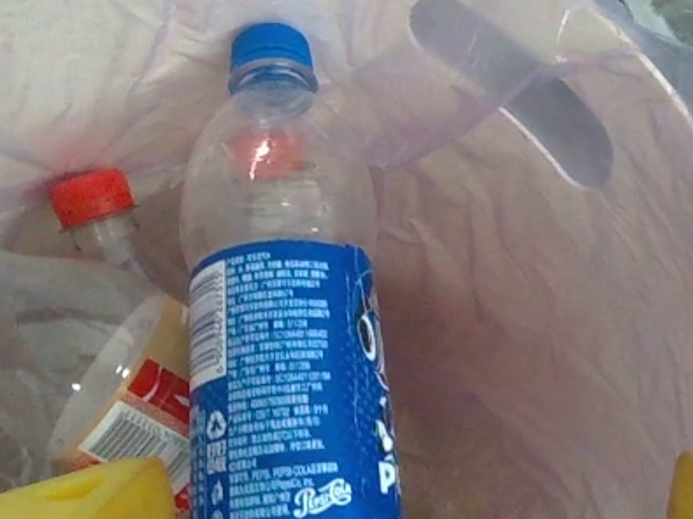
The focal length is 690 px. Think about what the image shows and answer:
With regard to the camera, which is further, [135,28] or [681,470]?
[135,28]

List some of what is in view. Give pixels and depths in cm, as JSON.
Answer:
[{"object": "bin", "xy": [593, 360], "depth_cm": 22.8}]

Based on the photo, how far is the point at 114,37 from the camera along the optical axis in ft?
0.80

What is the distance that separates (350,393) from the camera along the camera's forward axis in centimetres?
18.3

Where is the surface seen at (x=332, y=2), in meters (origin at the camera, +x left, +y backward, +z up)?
(0.005, -0.237, 0.089)

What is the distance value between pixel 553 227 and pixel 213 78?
0.467ft

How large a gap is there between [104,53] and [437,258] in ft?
0.51

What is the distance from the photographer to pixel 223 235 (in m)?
0.21

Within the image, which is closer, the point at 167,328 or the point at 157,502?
the point at 157,502

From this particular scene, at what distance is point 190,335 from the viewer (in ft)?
0.68

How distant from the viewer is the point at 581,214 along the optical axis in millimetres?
226

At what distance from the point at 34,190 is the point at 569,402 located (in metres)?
0.22

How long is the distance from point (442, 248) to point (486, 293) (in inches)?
1.15

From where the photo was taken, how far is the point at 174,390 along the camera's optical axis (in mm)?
216

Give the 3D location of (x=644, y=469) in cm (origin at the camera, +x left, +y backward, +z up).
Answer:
(-8.6, -19.2, -6.0)

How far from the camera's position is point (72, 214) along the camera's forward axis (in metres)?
0.28

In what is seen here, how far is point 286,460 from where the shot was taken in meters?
0.17
